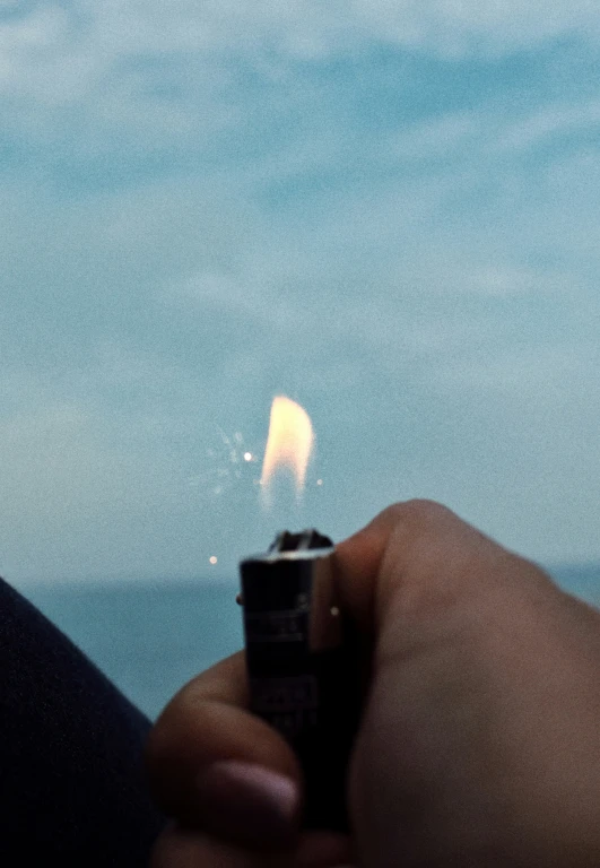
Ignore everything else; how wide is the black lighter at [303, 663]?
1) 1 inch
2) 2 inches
1
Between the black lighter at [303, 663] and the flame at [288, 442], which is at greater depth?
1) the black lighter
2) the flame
2
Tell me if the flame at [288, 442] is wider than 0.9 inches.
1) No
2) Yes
1
